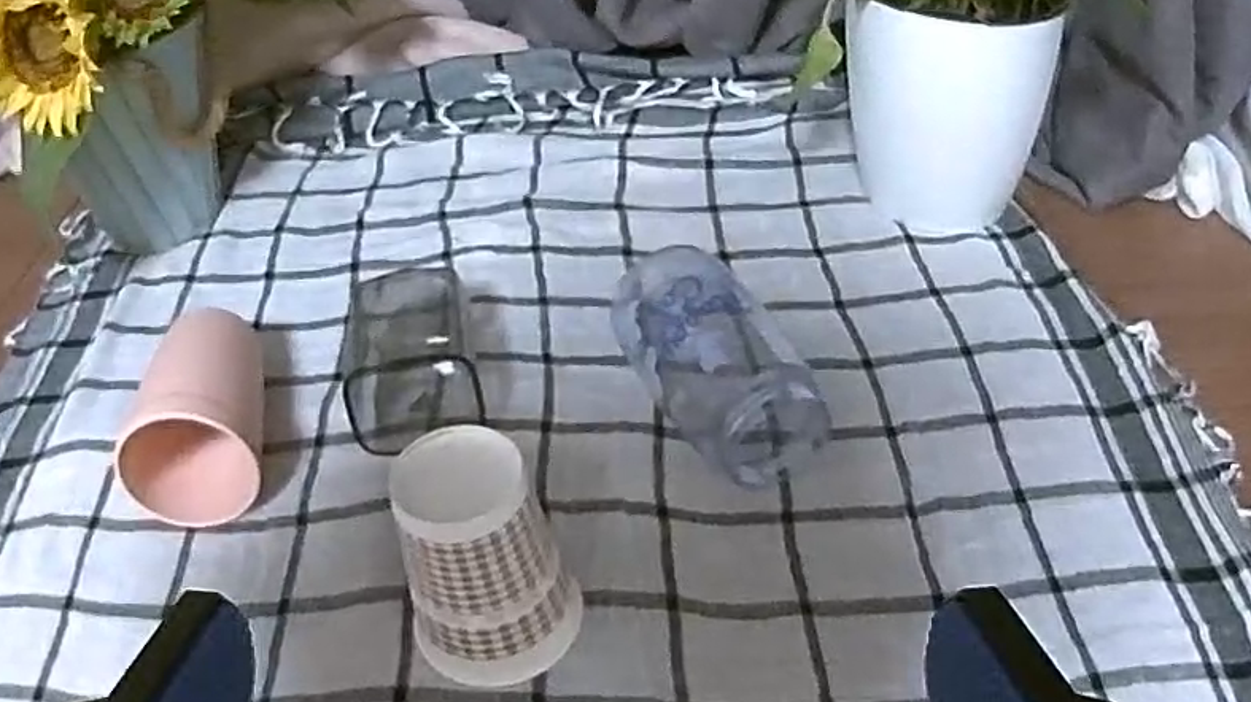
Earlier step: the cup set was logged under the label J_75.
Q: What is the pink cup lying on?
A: The pink cup is lying on a checked cloth.
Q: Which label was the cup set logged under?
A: J_75
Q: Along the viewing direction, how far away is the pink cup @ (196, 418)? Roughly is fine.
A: 42 cm
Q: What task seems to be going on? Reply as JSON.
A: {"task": "picking up or arranging cups on a cloth"}
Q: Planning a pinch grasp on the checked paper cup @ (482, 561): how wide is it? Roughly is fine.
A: 6 cm
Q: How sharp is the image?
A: Slightly soft and grainy
